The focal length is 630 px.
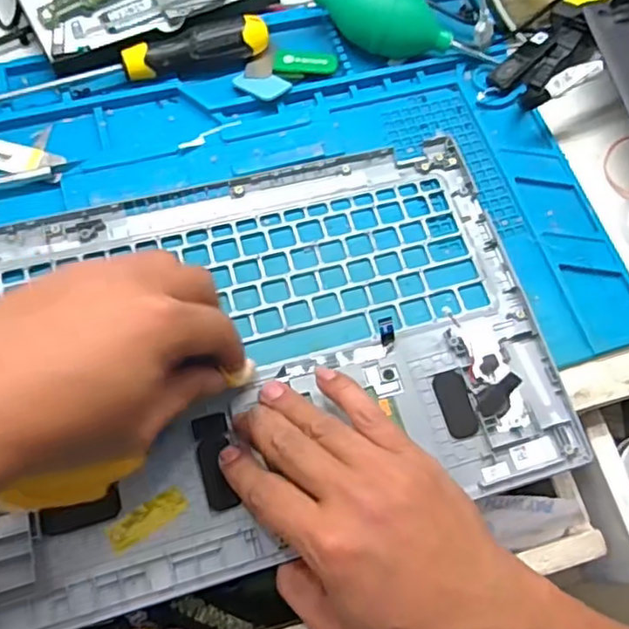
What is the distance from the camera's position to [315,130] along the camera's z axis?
1.474 ft

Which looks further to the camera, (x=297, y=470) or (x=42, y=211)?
(x=42, y=211)

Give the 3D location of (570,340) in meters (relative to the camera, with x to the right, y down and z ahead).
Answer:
(0.164, 0.017, 0.402)

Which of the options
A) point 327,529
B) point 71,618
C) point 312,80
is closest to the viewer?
point 327,529

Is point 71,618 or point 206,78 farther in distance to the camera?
point 206,78

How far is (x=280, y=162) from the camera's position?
431 millimetres

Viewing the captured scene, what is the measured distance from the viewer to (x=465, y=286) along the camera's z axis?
411mm

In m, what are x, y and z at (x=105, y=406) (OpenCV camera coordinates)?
(-0.083, 0.036, 0.253)

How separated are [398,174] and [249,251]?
119 mm

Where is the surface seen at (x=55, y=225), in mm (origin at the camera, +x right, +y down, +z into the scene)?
(-163, -56, 403)

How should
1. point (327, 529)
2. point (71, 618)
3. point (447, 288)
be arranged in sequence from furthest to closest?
point (447, 288) > point (71, 618) > point (327, 529)

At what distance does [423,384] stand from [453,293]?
0.065m

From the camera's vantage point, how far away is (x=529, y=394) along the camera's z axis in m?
0.385

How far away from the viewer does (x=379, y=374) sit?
0.383m

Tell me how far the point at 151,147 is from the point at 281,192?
9.5 centimetres

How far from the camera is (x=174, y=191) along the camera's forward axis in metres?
0.418

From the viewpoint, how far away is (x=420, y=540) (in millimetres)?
283

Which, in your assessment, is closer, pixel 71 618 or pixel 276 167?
pixel 71 618

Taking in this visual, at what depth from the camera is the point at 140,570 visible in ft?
1.106

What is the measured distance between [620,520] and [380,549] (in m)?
0.201

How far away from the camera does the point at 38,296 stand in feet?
0.876

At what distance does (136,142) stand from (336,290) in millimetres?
173
